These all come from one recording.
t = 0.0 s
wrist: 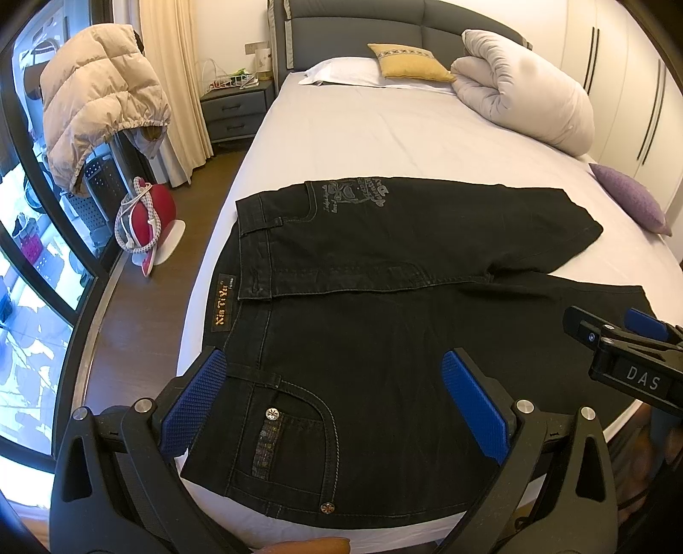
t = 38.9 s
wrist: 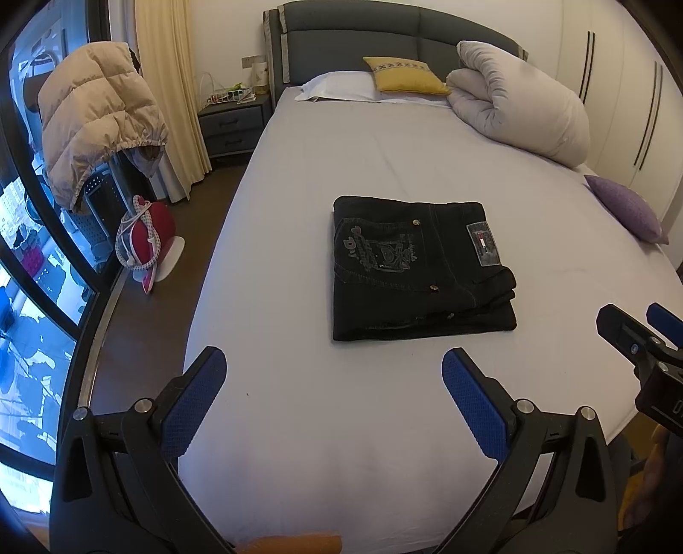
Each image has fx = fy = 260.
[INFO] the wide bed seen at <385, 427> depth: 23.7 centimetres
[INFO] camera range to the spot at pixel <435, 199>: 49.3 centimetres
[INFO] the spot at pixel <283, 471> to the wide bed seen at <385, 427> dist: 11.4 centimetres
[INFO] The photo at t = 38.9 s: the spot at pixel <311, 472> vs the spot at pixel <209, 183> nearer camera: the spot at pixel <311, 472>
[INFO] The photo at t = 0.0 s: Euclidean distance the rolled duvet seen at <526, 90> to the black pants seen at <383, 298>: 99.7 centimetres
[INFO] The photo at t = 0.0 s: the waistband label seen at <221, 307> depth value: 26.4 centimetres
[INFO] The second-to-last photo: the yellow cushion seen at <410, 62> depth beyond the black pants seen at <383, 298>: 69.5 centimetres
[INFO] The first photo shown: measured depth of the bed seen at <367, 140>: 54.9 centimetres
